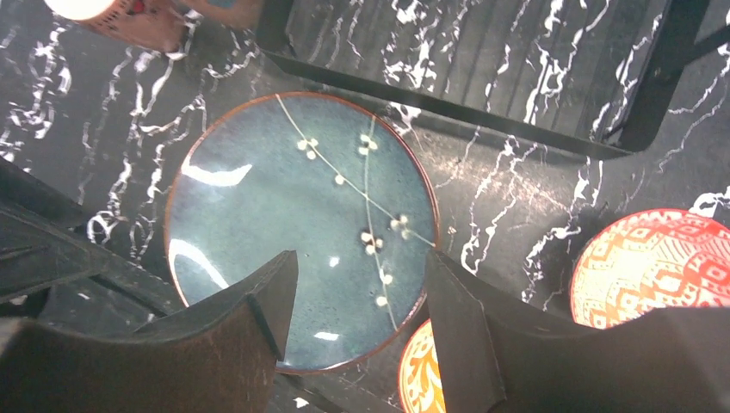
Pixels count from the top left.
Query: how far is the hand from the terracotta mug @ column 140, row 21 at the finger tips
A rough figure will do.
Result: 28 cm
Query: Looking at the image, does the dark teal plate @ column 302, row 180 sit to the right of the end effector? Yes or no?
Result: No
Query: how far forward along the gripper's pointing direction is the dark teal plate @ column 302, row 180 relative to the finger tips
A rough figure will do.
Result: 13 cm
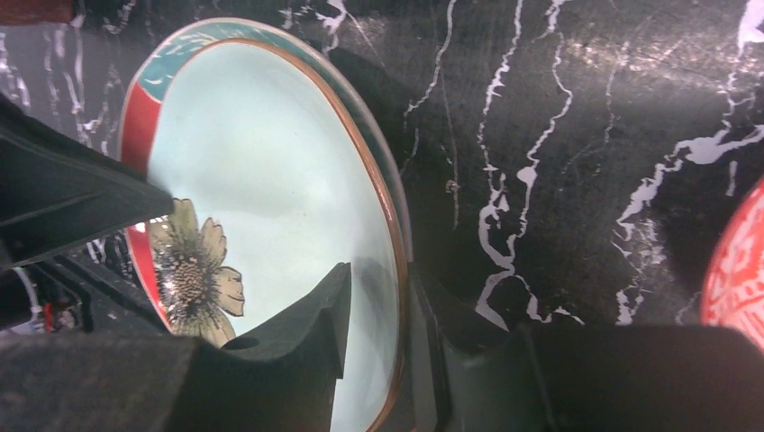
Query: how far is the hand from the plate @ column 242, row 139 at the finger tips
A rough figure will do.
Result: 10 cm
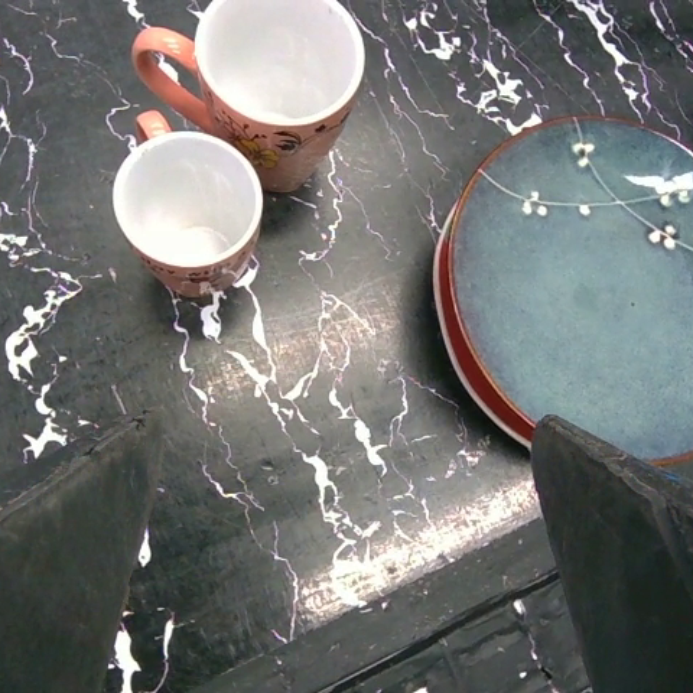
Query: how far is the hand from the terracotta mug @ column 188, row 195 at the finger tips
A rough figure will do.
Result: 21 cm
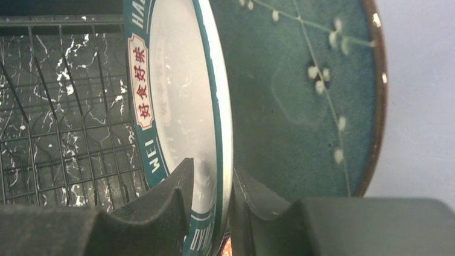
Query: how far is the hand from the plate @ column 178, row 75 at the finger tips
A rough figure will do.
Result: 7 cm
